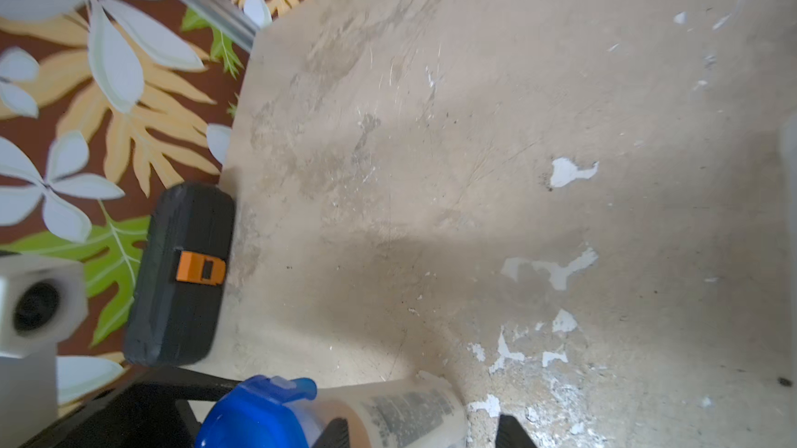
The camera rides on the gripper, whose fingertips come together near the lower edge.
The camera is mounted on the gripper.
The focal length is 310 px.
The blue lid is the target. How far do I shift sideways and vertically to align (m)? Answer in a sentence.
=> Relative to where the gripper currently aims, the blue lid lies 0.067 m to the left and 0.029 m down.
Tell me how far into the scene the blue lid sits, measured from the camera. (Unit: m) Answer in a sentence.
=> Seen from the camera, the blue lid lies at a depth of 0.122 m.
